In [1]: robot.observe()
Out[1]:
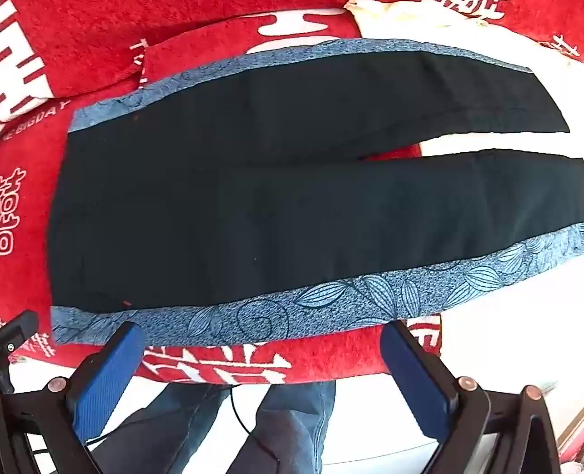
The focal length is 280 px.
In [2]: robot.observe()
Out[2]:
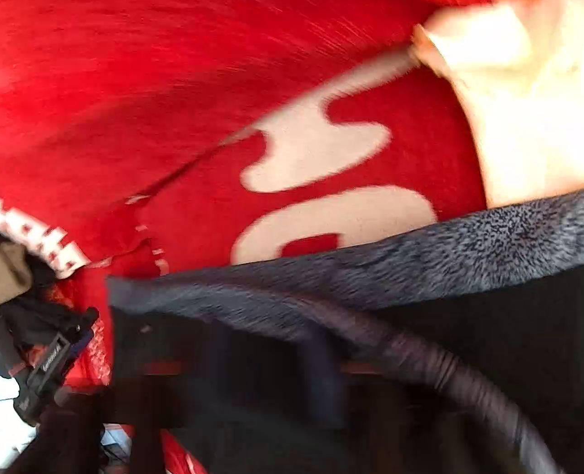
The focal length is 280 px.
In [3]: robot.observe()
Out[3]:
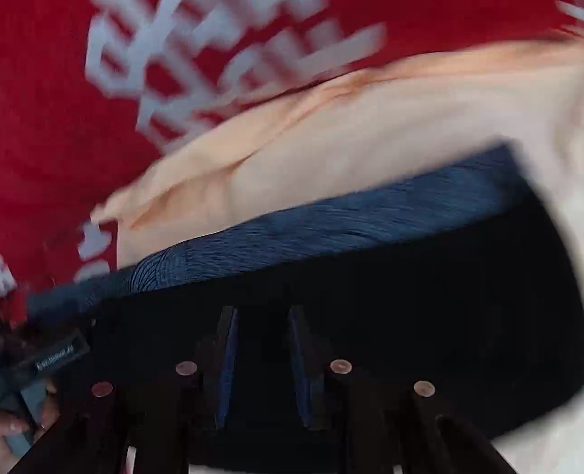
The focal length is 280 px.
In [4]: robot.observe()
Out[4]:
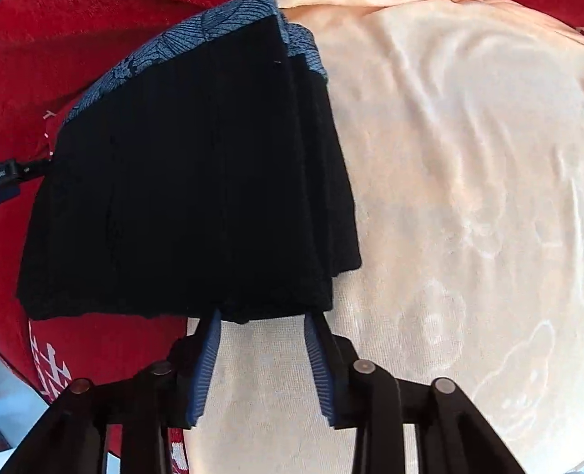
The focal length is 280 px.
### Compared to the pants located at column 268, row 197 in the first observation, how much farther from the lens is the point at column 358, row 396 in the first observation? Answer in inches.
approximately 19.6 in

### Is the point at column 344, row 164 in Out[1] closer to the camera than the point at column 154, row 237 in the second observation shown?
yes

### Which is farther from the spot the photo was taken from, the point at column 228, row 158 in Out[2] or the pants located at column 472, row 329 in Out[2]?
the point at column 228, row 158 in Out[2]

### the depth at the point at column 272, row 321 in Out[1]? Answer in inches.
approximately 10.3 in

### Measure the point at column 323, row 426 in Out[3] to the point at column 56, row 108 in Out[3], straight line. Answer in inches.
approximately 10.5 in

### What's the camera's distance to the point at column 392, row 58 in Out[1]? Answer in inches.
approximately 11.5 in

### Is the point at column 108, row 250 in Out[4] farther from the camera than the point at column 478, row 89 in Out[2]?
yes

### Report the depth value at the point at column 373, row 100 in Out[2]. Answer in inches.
approximately 5.6 in

